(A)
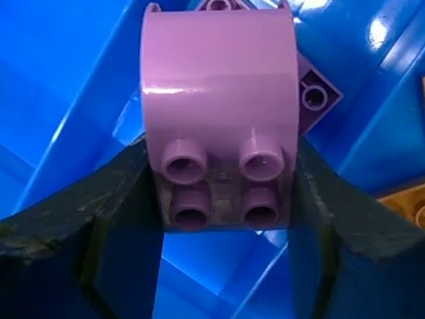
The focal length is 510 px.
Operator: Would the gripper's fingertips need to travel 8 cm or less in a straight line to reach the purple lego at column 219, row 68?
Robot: Yes
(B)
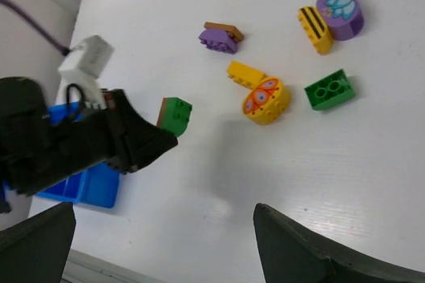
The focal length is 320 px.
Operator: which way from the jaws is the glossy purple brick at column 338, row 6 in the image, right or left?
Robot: Right
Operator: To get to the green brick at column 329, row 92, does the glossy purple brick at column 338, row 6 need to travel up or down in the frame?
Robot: Down
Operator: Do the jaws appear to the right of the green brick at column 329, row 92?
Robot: No
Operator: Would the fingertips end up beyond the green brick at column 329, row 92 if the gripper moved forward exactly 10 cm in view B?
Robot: No
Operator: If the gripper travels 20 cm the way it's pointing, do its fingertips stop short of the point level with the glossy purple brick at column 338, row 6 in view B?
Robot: Yes
